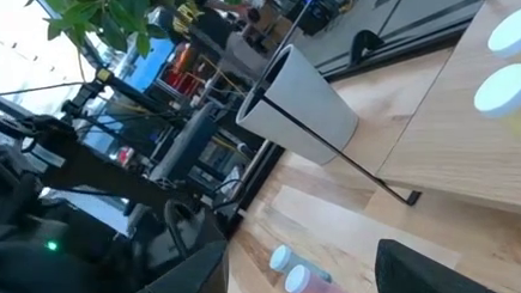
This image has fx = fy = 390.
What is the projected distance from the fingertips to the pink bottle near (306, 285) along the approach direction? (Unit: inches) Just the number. 7.4
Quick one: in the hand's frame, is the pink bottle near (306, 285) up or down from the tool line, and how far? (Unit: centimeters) down 13.5
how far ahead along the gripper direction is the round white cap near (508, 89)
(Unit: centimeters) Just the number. 8.9
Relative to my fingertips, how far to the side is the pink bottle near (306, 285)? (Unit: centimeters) right 2.1
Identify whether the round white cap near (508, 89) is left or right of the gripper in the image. right
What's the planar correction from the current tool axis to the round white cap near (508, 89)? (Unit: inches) right 4.0 and up 1.5
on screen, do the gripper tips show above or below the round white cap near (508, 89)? below
